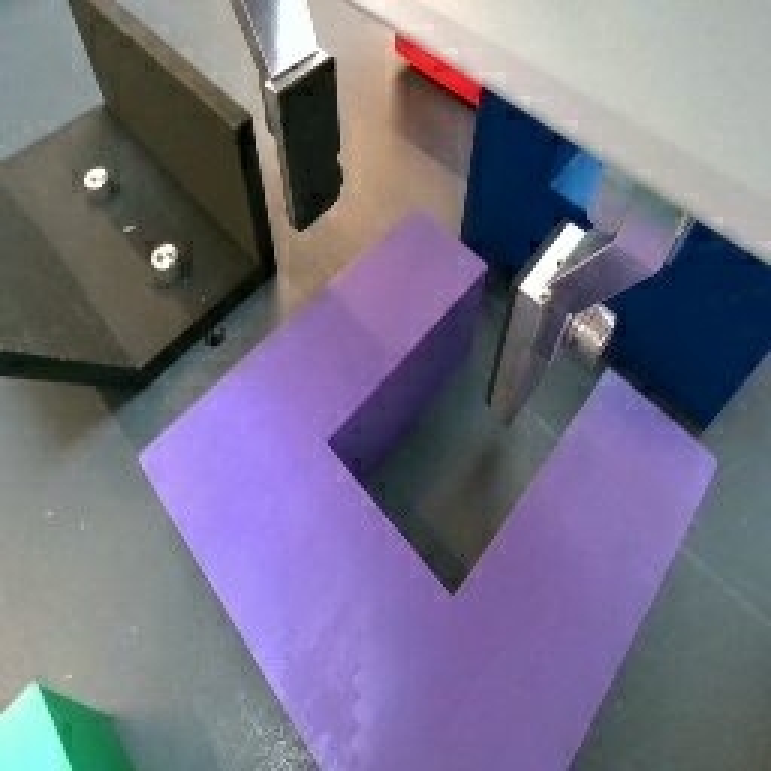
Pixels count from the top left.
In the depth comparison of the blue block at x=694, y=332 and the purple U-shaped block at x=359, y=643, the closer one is the purple U-shaped block.
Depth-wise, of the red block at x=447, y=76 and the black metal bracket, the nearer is the black metal bracket.
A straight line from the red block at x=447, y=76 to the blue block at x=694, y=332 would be 0.150 metres long.
